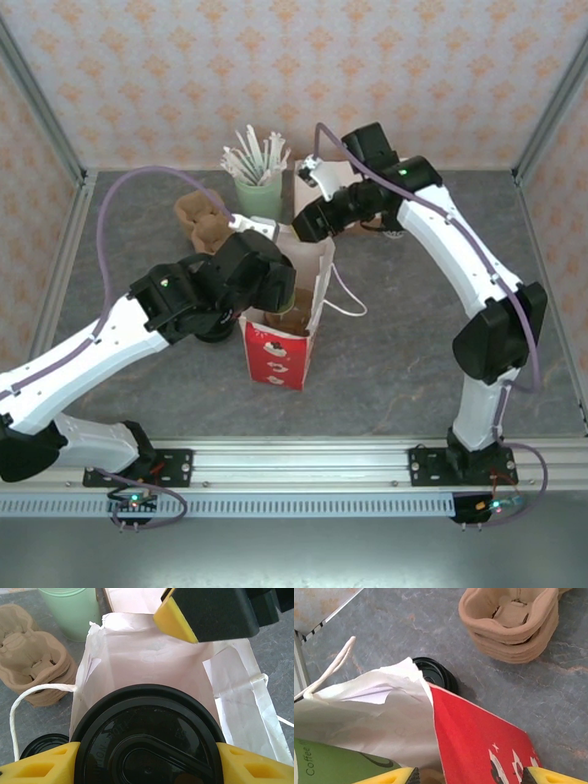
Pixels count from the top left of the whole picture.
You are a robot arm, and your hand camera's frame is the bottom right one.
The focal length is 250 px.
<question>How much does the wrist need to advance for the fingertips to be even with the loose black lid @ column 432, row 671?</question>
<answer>27.6 cm.</answer>
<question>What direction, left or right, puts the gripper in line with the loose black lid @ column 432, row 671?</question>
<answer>Left.</answer>
